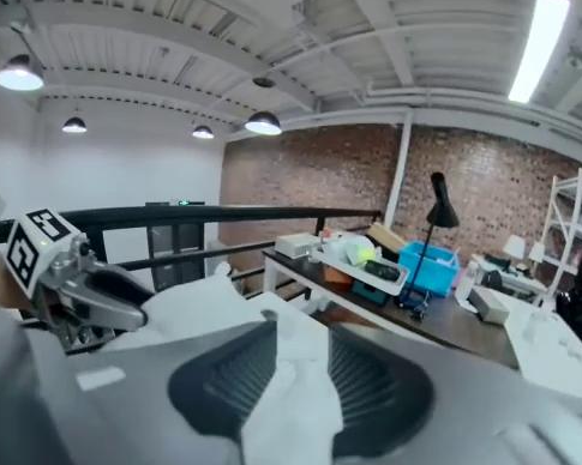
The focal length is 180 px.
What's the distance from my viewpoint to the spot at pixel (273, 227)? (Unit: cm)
Approximately 431.3 cm
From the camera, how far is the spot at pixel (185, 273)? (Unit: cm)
Approximately 561.3 cm
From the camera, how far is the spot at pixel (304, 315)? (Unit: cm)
Approximately 50.1 cm
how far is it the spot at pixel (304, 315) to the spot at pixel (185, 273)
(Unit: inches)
Approximately 251.0 in
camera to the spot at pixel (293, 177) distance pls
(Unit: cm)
Approximately 378.1 cm
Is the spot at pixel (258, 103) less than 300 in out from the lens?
Yes
